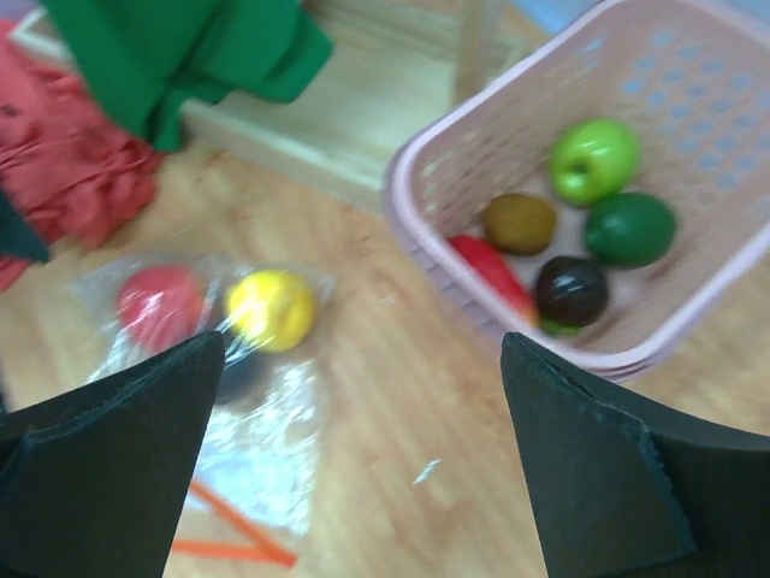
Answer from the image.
Please identify whether the pink basket located at (677, 69) or the yellow fruit located at (271, 307) is farther from the gripper's fingertips. Format: JSON
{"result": "pink basket"}

Looking at this image, is the dark purple fruit located at (570, 289) to the left of the gripper? Format: JSON
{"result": false}

The red fruit located at (477, 252) doesn't move. Which way, right or left, does the yellow fruit located at (271, 307) need to travel in the image to reach it? Format: JSON
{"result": "right"}

